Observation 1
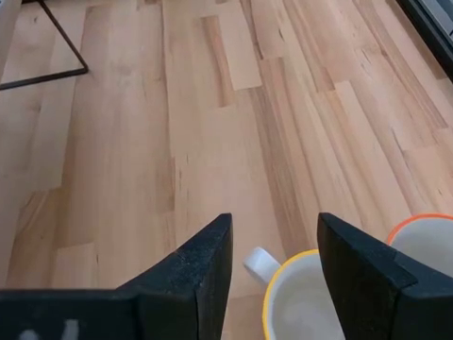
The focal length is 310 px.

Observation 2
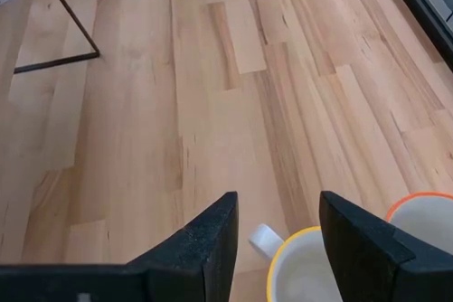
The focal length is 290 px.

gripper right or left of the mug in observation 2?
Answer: left
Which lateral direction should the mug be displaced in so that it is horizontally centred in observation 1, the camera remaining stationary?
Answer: left
